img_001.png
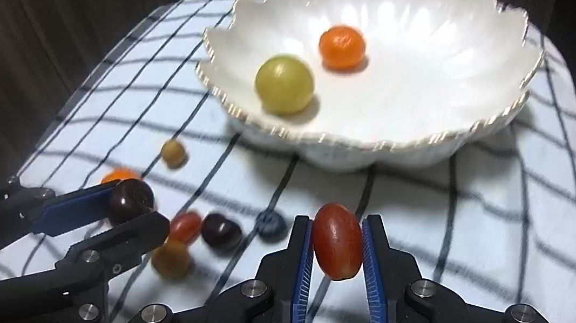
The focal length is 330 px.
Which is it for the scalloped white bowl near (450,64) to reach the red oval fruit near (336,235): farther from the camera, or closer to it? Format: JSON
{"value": "closer"}
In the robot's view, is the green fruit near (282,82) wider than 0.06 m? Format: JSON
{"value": false}
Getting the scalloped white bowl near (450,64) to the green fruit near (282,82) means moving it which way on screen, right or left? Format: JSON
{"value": "left"}
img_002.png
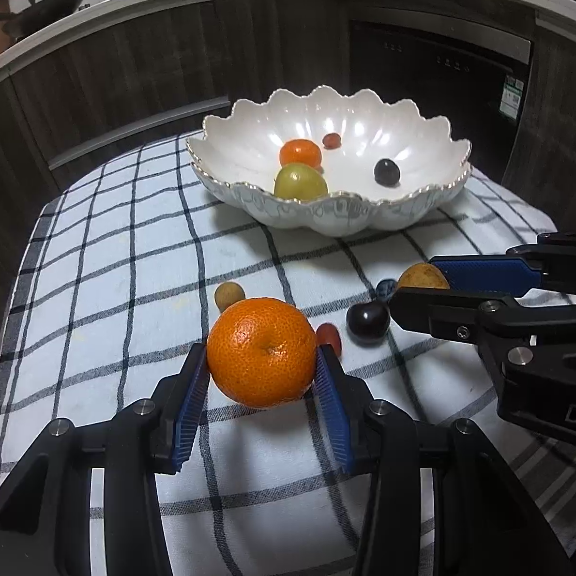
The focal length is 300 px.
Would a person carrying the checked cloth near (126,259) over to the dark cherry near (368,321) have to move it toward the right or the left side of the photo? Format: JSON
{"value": "right"}
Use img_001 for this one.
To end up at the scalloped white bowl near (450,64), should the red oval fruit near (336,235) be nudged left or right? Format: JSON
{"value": "right"}
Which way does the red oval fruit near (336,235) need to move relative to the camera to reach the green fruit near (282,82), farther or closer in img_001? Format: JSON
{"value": "farther"}
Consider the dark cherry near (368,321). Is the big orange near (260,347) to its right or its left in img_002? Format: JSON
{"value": "left"}
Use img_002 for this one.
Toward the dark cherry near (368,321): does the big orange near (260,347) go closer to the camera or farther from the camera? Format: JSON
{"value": "farther"}
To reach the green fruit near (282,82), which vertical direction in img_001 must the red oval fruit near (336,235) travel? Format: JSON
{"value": "up"}
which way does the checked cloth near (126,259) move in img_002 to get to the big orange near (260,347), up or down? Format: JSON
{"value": "down"}
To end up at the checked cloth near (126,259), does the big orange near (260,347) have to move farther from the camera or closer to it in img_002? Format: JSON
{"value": "farther"}
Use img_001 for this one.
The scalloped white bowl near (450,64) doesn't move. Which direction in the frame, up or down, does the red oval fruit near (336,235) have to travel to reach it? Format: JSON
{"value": "up"}
